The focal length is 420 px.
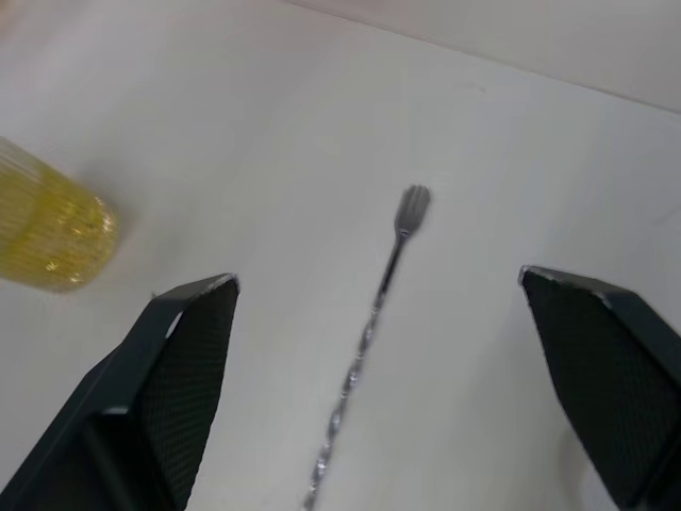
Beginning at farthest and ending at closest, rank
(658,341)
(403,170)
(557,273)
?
(403,170), (557,273), (658,341)

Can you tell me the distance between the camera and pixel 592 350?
0.245ft

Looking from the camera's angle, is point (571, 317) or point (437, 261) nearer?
point (571, 317)

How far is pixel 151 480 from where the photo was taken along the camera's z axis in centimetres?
6.1

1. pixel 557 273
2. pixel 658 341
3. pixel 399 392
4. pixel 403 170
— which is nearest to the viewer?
pixel 658 341

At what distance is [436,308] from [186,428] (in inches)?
6.34

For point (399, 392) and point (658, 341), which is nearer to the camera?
point (658, 341)

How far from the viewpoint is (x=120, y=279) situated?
0.835ft

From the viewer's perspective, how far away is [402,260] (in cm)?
22.4

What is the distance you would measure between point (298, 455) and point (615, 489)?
158 mm

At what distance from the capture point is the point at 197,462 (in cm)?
7.4

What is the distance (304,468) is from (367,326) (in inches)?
2.92

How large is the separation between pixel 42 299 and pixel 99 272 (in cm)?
4.0

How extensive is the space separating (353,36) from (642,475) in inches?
11.33

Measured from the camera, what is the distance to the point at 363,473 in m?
0.194

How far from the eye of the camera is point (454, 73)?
0.259 metres

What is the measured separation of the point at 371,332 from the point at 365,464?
62mm

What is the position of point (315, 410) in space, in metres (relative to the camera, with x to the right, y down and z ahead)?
(-0.012, 0.078, 0.207)

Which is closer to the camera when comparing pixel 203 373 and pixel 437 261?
pixel 203 373

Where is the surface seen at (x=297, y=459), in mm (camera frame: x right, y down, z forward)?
(-20, 99, 201)

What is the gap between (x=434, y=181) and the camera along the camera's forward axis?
236mm

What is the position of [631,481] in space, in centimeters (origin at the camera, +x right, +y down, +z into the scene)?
(4.7, 3.7, 6.6)

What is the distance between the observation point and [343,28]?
0.289 metres
